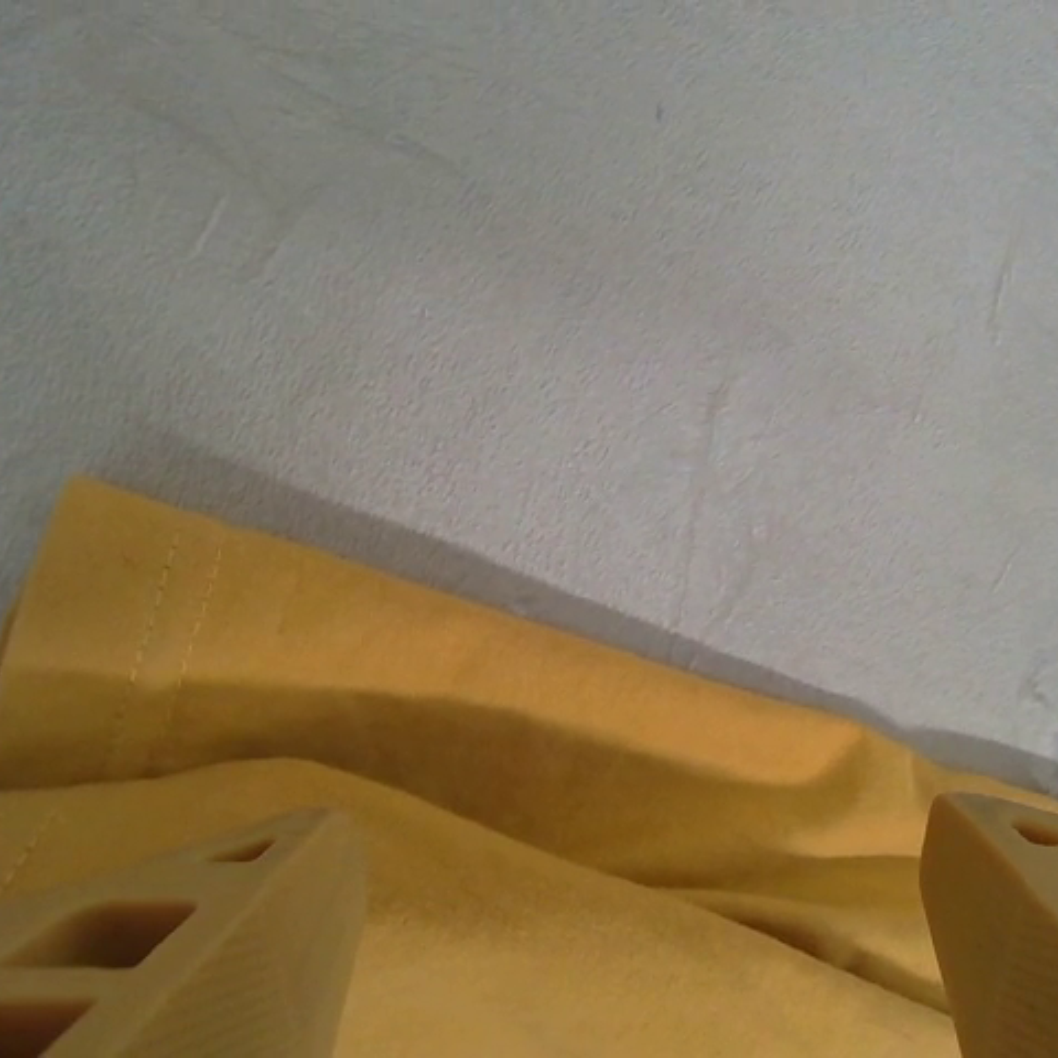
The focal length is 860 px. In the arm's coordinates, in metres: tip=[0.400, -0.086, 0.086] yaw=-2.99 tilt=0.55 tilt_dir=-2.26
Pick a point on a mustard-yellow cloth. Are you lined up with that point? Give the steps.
Mustard-yellow cloth: pixel (633, 858)
Going straight down, the gripper lands at: (496, 695)
Gap right in the picture ≈ 0.027 m
Gap up in the picture ≈ -0.035 m
Picture right, in the arm's axes = (cos(yaw), sin(yaw)) = (cos(-2.99), sin(-2.99)) = (-0.989, -0.151)
Picture up, in the arm's axes = (-sin(yaw), cos(yaw)) = (0.151, -0.989)
Move = gap right × picture right + gap up × picture up = 0.027 × (-0.989, -0.151) + (-0.035) × (0.151, -0.989) = (-0.032, 0.031) m
Goal = tip + move = (0.400, -0.086) + (-0.032, 0.031) = (0.368, -0.055) m
Distance to move = √((-0.032)² + 0.031²) = 0.045 m
Lined up (within 0.02 m)? 0.045 ≥ 0.02, so no
